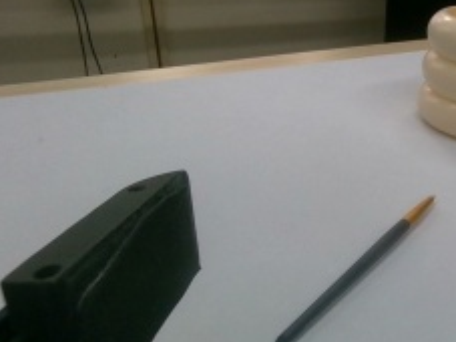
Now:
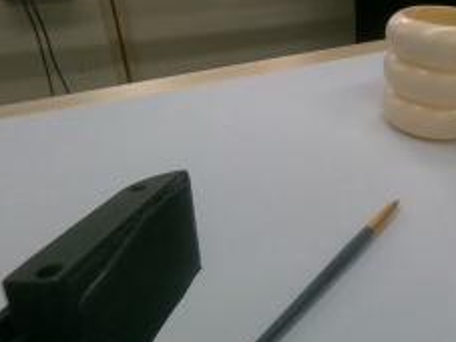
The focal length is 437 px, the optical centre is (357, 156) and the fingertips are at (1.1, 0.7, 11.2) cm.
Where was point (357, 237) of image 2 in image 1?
[392, 228]
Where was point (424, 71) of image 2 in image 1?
out of view
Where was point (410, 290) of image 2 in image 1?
[445, 285]
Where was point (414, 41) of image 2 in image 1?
out of view
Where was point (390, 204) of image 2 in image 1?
[426, 199]
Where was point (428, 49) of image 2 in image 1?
out of view
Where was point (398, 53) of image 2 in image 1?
[439, 51]
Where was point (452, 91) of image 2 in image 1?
out of view
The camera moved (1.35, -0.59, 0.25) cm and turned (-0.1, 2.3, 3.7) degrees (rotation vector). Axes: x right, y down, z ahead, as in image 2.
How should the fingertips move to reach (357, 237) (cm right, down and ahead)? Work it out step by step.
Match in image 1: (392, 228)
Lens distortion: small
Corrected for the turn = (392, 228) rotated by (0.1, -2.3, -3.7) degrees = (379, 225)
Parallax in x = 379 - 357 = 22 px
Pixels from centre = 379 - 357 = 22 px
Depth = (focal length · move right - pixels from centre · move ahead) / parallax = (437 · 1.35 - 22 · 0.25) / 22 = (589.95 - 5.5) / 22 = 584.45 / 22 = 26.6 cm
Right of the camera = (x - centre x) · depth / focal length = (357 - 357) · 26.6 / 437 = 0.0 cm
Down from the camera = (y - centre y) · depth / focal length = (237 - 156) · 26.6 / 437 = 4.9 cm
From the fingertips = (right, down, depth) - fingertips = (0.0, 4.9, 26.6) - (1.1, 0.7, 11.2) = (-1.1, 4.2, 15.4) cm
Would the fingertips close on that exact spot? no
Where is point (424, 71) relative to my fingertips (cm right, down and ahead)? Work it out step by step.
Match in image 1: out of view, so can't triangulate
Depth by eye ≈ 35.2 cm
Right of the camera = (x - centre x) · depth / focal length = (424 - 357) · 35.2 / 437 = 5.4 cm
Down from the camera = (y - centre y) · depth / focal length = (71 - 156) · 35.2 / 437 = -6.8 cm
From the fingertips = (right, down, depth) - fingertips = (5.4, -6.8, 35.2) - (1.1, 0.7, 11.2) = (4.3, -7.5, 24.0) cm
Would the fingertips close on that exact spot? no
